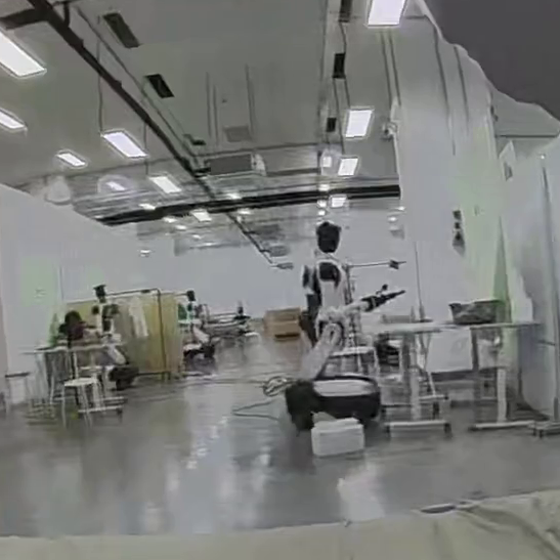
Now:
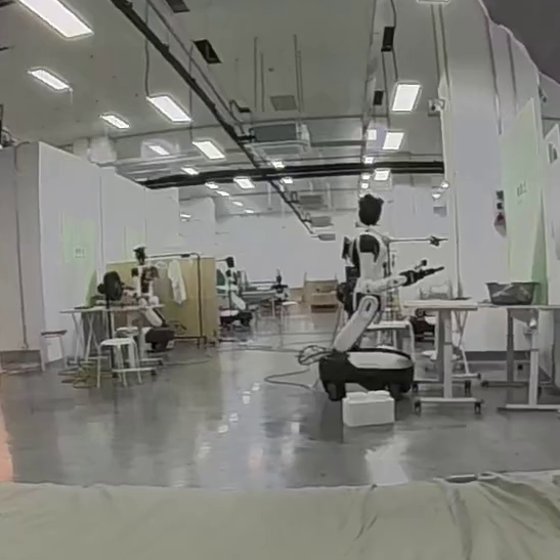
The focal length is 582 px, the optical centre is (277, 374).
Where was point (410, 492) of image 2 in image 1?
[387, 528]
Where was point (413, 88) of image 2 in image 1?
[365, 114]
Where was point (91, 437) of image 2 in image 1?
[58, 480]
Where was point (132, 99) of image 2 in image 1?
[87, 136]
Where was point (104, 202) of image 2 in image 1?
[62, 240]
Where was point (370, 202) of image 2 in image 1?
[327, 229]
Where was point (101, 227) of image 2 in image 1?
[60, 266]
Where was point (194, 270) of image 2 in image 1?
[155, 306]
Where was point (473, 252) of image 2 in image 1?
[433, 273]
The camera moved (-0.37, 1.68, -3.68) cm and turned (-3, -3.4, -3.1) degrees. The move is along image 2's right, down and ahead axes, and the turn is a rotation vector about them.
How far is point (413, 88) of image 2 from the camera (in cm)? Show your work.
In image 1: (365, 114)
Lens distortion: too large to triangulate
Depth by eye ≈ 657.3 cm
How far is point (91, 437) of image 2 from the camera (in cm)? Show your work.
In image 1: (58, 480)
Lens distortion: too large to triangulate
Depth by eye ≈ 374.9 cm
